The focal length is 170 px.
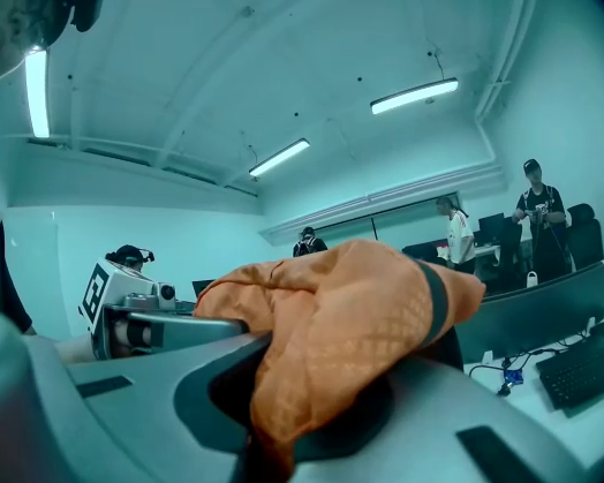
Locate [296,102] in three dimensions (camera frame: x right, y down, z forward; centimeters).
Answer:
(-4.2, -204.3, 215.3)

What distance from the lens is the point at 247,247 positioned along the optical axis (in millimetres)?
3658

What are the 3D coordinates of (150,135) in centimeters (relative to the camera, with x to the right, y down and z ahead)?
(-230.2, -166.5, 186.9)

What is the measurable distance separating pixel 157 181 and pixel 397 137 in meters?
4.504

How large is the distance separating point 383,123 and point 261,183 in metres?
3.041

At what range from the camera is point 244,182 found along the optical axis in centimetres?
404.9

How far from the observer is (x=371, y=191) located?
2.907 meters

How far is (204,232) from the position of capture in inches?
115.19

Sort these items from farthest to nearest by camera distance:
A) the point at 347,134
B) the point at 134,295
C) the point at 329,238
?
the point at 329,238 → the point at 347,134 → the point at 134,295

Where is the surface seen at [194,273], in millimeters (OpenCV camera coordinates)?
(-1782, 540, 2547)

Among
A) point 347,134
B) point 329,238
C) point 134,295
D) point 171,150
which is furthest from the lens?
point 329,238

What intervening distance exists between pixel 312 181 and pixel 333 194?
1.865 ft

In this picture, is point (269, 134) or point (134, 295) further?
point (269, 134)

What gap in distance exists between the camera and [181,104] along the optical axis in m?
1.630

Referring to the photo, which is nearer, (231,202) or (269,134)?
(269,134)

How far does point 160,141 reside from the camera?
80.67 inches

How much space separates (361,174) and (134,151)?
4.239m

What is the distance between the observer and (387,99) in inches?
65.04

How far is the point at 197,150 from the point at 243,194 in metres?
1.619

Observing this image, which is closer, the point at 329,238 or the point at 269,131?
the point at 269,131

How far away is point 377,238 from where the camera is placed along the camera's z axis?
3.553 meters

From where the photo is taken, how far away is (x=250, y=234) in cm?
384.3

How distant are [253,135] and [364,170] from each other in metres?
2.192
